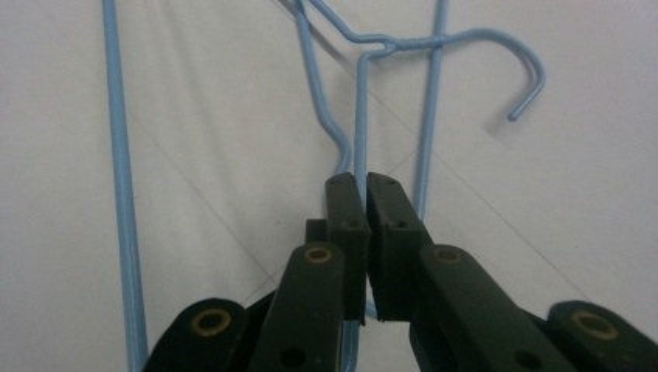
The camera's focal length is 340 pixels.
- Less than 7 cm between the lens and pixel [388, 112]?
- nope
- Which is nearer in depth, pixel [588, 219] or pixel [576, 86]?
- pixel [588, 219]
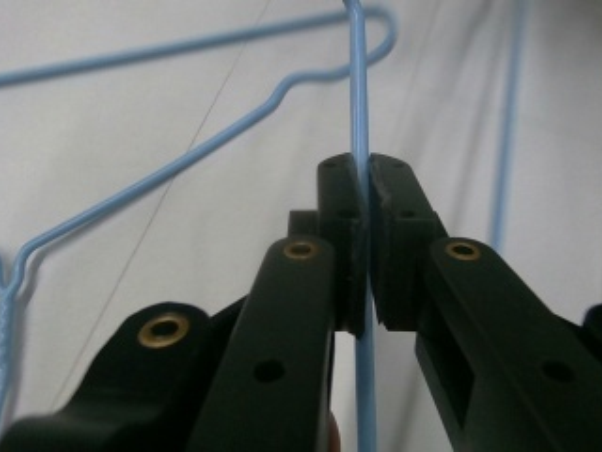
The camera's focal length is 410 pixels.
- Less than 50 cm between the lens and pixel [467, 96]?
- yep
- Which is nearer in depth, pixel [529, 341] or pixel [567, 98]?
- pixel [529, 341]
